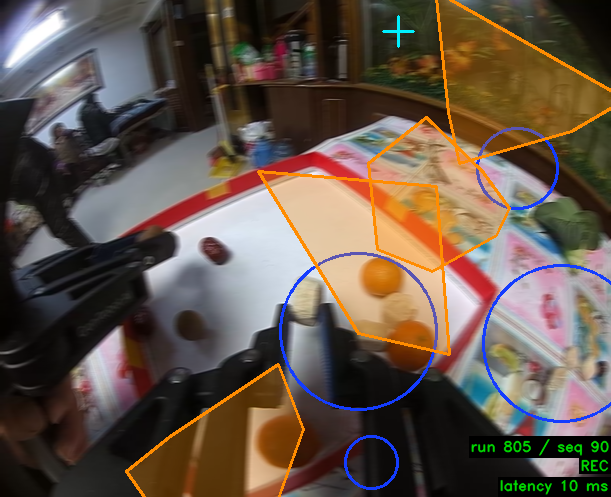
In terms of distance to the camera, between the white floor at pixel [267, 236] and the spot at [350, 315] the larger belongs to the white floor at pixel [267, 236].
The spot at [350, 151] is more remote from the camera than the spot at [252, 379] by 10.4 in.
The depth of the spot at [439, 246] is 7.1 in.
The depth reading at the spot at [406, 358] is 4.7 in.
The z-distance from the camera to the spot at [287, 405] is 4.8 in.
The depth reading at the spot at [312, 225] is 8.8 in.
